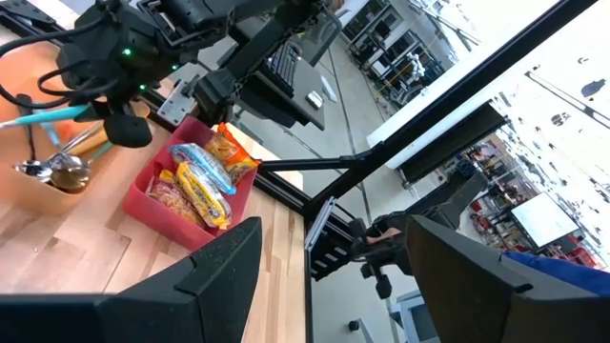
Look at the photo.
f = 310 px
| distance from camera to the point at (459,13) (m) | 4.57 |
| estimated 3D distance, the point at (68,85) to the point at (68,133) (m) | 0.15 |
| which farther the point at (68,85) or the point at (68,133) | point at (68,133) |
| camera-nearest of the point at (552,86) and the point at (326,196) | point at (326,196) |
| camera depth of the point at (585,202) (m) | 3.62 |
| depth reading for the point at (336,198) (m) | 0.82 |
